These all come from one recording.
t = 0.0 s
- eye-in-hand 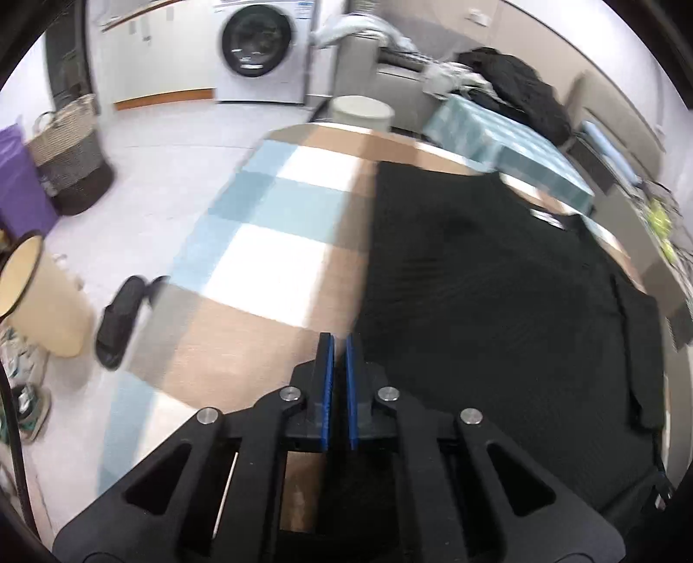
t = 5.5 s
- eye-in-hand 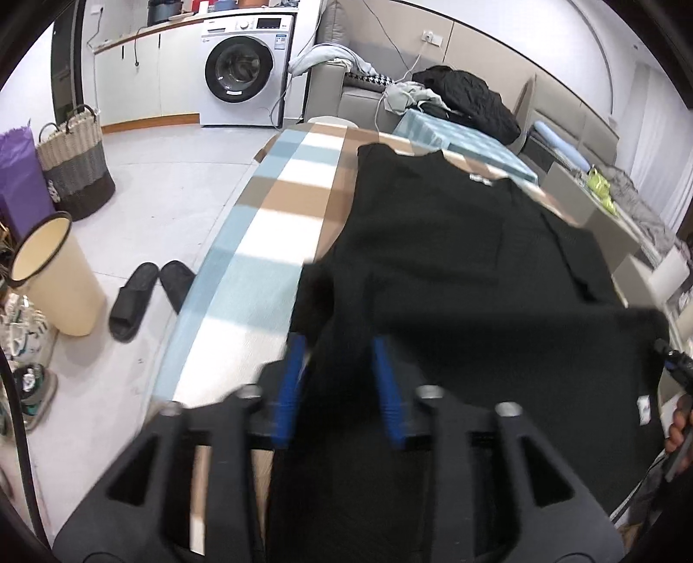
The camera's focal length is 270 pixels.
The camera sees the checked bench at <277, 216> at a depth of 27 cm.
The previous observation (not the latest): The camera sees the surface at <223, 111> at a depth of 148 cm.
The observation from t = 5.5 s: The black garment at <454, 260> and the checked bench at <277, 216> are 19 cm apart.
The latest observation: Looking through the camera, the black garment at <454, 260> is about 26 cm away.
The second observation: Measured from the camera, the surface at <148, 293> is 70 cm away.
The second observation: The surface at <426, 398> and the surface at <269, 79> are 216 cm apart.
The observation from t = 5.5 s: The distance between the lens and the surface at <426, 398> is 7 cm.
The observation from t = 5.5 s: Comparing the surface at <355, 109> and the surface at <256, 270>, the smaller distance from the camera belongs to the surface at <256, 270>.
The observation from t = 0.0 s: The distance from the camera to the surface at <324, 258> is 18 cm.
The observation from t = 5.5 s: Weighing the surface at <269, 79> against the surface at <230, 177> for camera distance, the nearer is the surface at <230, 177>.
